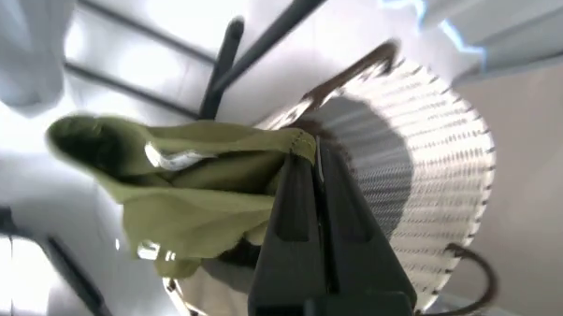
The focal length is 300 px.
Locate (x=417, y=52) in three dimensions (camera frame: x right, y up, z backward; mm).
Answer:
(494, 384, -1091)

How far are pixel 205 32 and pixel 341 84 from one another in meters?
0.512

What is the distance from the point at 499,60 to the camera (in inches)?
47.22

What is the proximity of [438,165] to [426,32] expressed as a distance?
2.513 feet

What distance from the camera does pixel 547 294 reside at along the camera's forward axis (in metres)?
0.803

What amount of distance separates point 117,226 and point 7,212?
0.602 feet

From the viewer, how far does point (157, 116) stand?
26.59 inches

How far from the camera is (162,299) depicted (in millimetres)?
661

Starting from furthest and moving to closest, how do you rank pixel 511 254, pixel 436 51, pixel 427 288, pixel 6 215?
pixel 436 51 → pixel 511 254 → pixel 6 215 → pixel 427 288

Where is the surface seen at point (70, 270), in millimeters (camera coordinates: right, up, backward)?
(-412, -220, -590)

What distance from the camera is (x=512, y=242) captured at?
896 mm

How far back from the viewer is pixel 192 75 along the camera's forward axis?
0.709m

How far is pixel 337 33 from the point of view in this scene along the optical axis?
0.933 m

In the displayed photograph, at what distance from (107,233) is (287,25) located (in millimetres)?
548

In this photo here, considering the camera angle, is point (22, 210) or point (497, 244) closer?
point (22, 210)

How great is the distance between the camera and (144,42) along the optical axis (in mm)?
668

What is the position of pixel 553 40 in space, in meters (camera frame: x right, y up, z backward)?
(0.941, 0.406, -1.025)

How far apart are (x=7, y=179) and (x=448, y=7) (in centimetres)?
128.4

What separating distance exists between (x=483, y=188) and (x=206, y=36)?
0.659 metres

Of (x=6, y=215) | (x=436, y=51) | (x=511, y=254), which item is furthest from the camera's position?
(x=436, y=51)

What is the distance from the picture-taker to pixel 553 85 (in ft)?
2.986

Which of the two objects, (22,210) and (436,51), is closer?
(22,210)

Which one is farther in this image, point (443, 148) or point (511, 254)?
point (511, 254)
